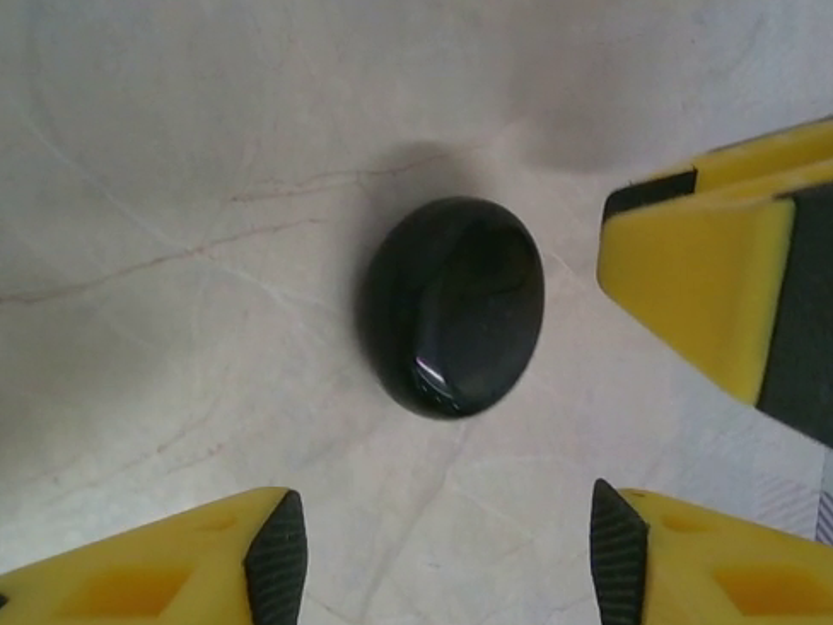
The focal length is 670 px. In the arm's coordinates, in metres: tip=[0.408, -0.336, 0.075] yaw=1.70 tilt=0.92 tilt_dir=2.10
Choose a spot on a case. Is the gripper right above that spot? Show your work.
Case: at (454, 306)
Spot straight below the gripper: (241, 436)
Error right in the picture ≈ 0.038 m
Error up in the picture ≈ 0.021 m
Picture right, in the arm's axes = (cos(yaw), sin(yaw)) = (cos(1.70), sin(1.70)) = (-0.129, 0.992)
Picture up, in the arm's axes = (-sin(yaw), cos(yaw)) = (-0.992, -0.129)
Move = error right * picture right + error up * picture up = 0.038 * (-0.129, 0.992) + 0.021 * (-0.992, -0.129) = (-0.026, 0.035) m
Target = tip + move = (0.408, -0.336) + (-0.026, 0.035) = (0.382, -0.301) m
Length of the move = sqrt((-0.026)^2 + 0.035^2) = 0.044 m
Lined up (within 0.02 m)? 0.044 >= 0.02, so no
